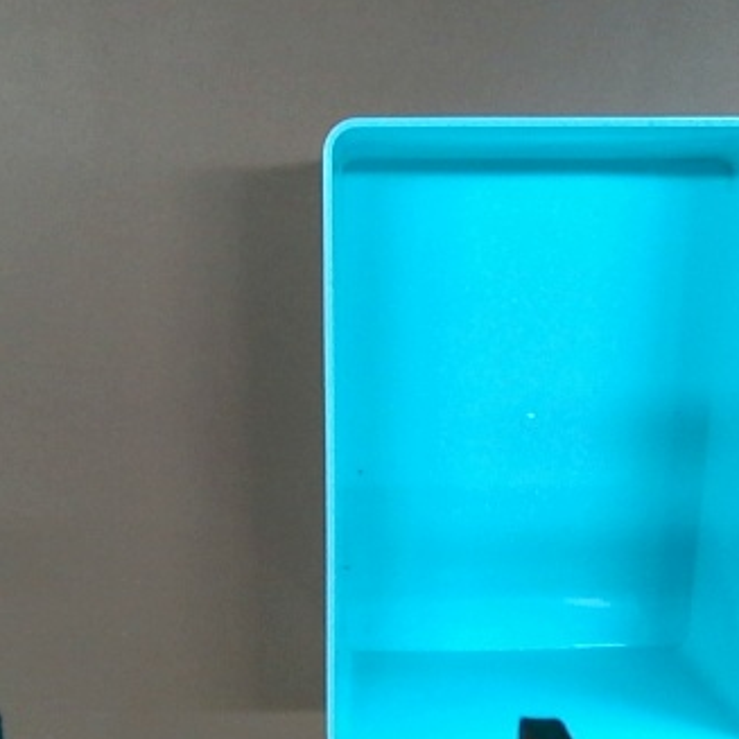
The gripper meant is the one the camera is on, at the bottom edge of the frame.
In the end effector's frame, what displacement reaches the smooth turquoise plastic bin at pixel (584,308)?
right 16.1 cm; up 8.3 cm; forward 34.4 cm
